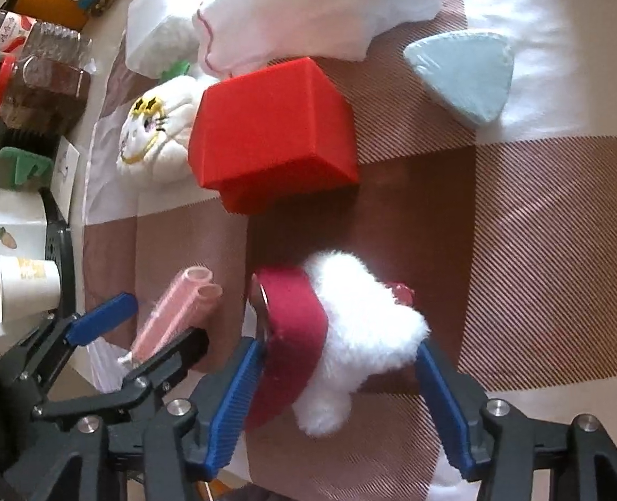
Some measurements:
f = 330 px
The range from the camera to the surface at (487, 368) is 11.3 cm.
The camera sees the surface at (202, 8) at a depth of 13.1 cm.
The scene depth at the surface at (470, 230) is 11.7 cm.
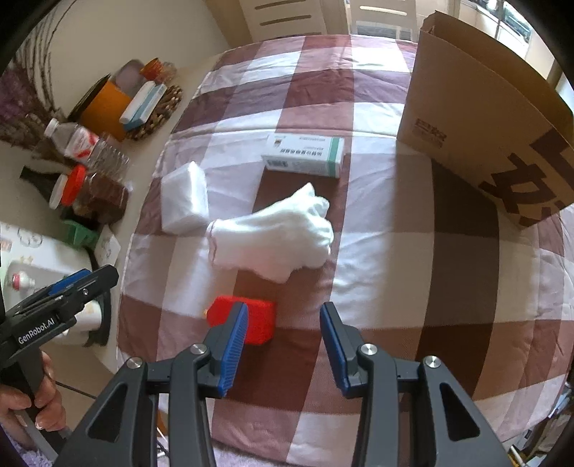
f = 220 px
The range from the camera to the surface at (201, 184) is 26.6 cm.
The camera sees the surface at (340, 230) at a depth of 23.1 cm.
The scene depth at the surface at (162, 257) is 28.5 cm.
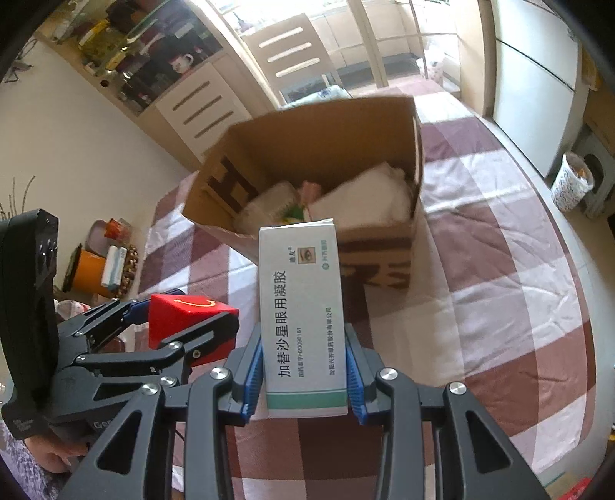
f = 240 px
The range from the camera to the surface at (287, 435) is 25.6 cm.
The camera sees the surface at (376, 264) at a depth of 19.0 cm.
The scene depth at the surface at (321, 130) is 23.7 cm.
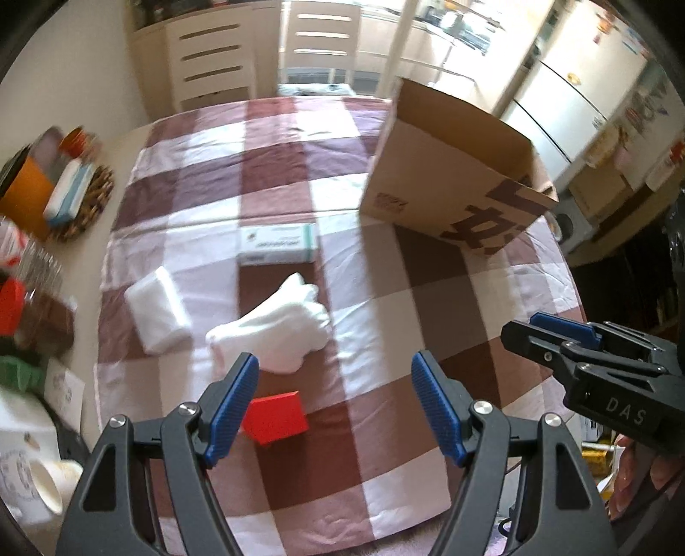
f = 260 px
The range from the camera to the surface at (292, 109) is 45.4 cm.
The camera sees the surface at (365, 69) at a depth of 135.6 cm.
The scene depth at the surface at (326, 156) is 40.4 cm.
